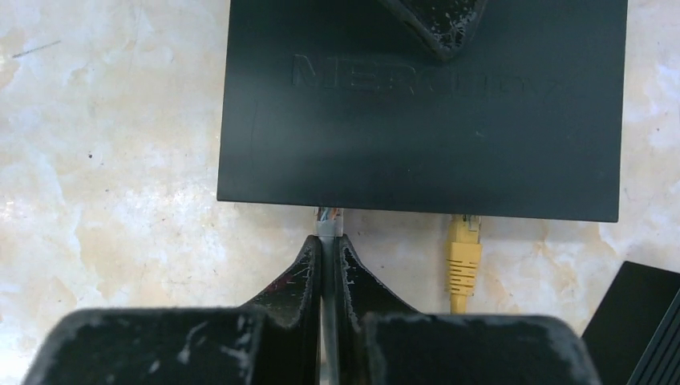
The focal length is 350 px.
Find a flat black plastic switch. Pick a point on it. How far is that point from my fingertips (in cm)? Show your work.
Where the fingertips would meet: at (330, 242), depth ≈ 14.9 cm
Flat black plastic switch: at (361, 144), depth ≈ 13.0 cm
Ahead = object depth - fingertip depth = 13.0 - 14.9 = -1.9 cm
Right of the fingertips ≈ 1.2 cm
Down from the fingertips ≈ -3.9 cm
Total distance = √(ahead² + right² + down²) = √((-1.9)² + 1.2² + (-3.9)²) = 4.5 cm
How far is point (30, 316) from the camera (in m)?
0.142
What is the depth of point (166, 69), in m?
0.148
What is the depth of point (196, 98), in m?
0.149
